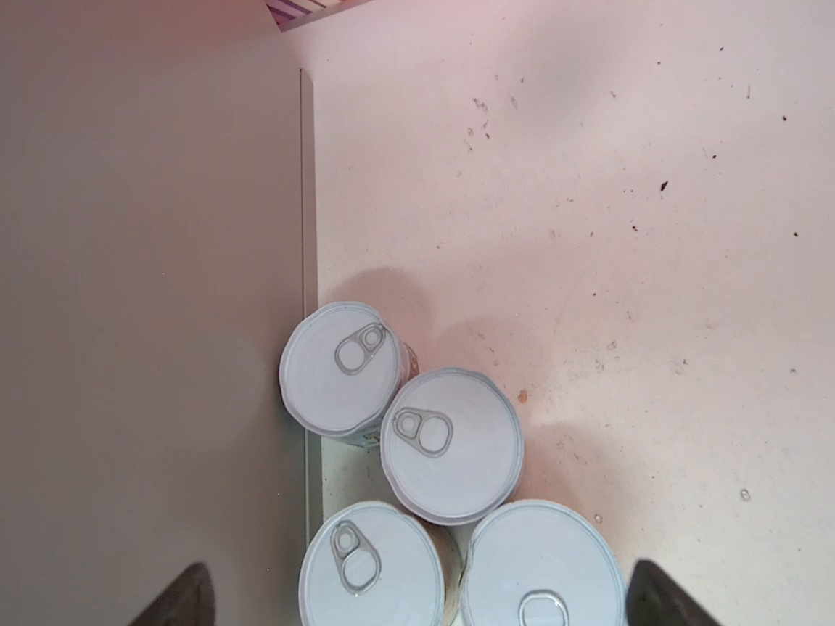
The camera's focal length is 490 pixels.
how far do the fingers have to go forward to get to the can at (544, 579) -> Around 8.6cm
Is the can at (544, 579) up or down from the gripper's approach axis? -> Down
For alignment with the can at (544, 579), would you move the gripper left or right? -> Right
